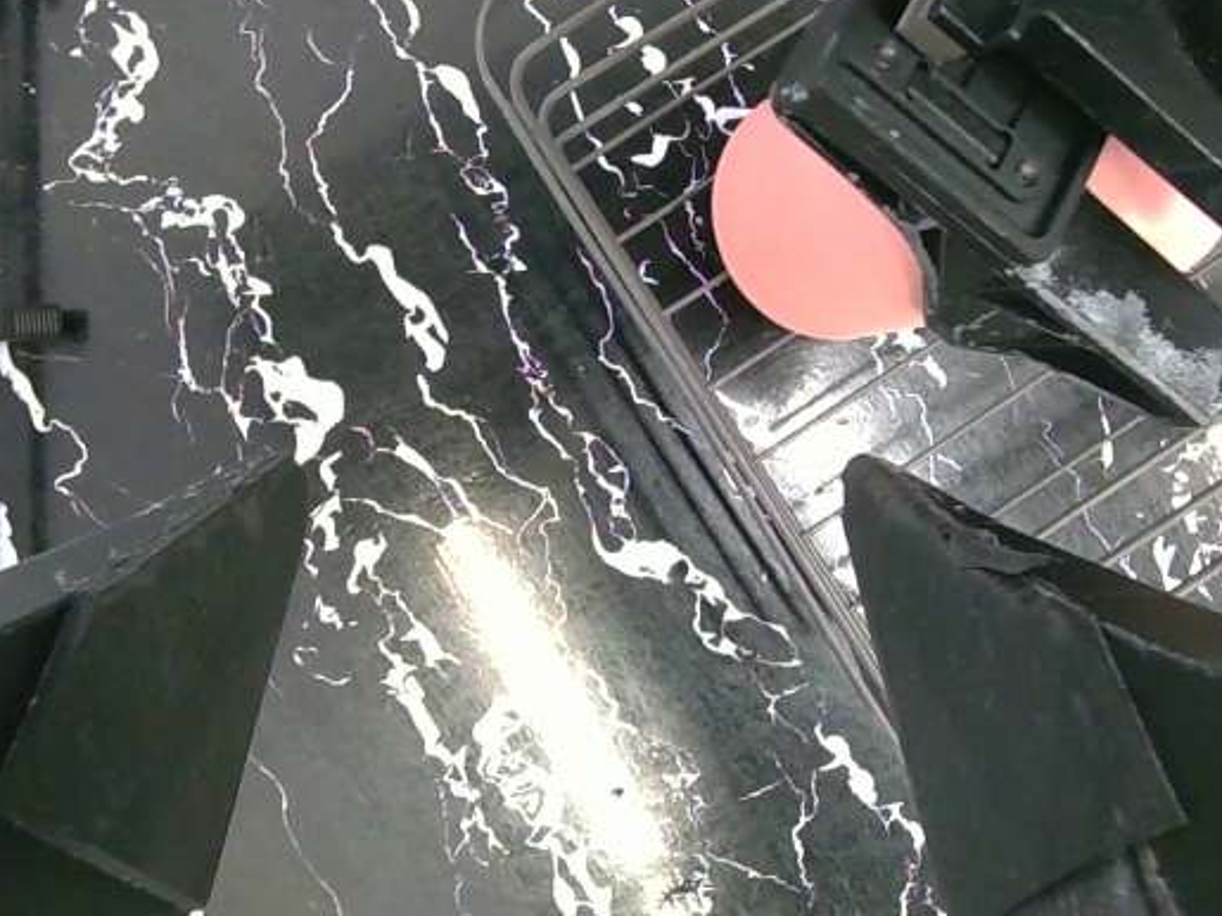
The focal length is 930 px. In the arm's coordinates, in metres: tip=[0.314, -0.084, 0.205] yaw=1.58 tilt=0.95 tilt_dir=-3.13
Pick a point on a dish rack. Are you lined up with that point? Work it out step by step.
Dish rack: at (625, 67)
Spot straight below the gripper: (586, 450)
Gap right in the picture ≈ 0.012 m
Gap up in the picture ≈ 0.146 m
Picture right, in the arm's axes = (cos(yaw), sin(yaw)) = (cos(1.58), sin(1.58)) = (-0.009, 1.000)
Picture up, in the arm's axes = (-sin(yaw), cos(yaw)) = (-1.000, -0.009)
Move = gap right × picture right + gap up × picture up = 0.012 × (-0.009, 1.000) + 0.146 × (-1.000, -0.009) = (-0.146, 0.011) m
Goal = tip + move = (0.314, -0.084) + (-0.146, 0.011) = (0.168, -0.073) m
Distance to move = √((-0.146)² + 0.011²) = 0.146 m
Lined up (within 0.02 m)? 0.146 ≥ 0.02, so no
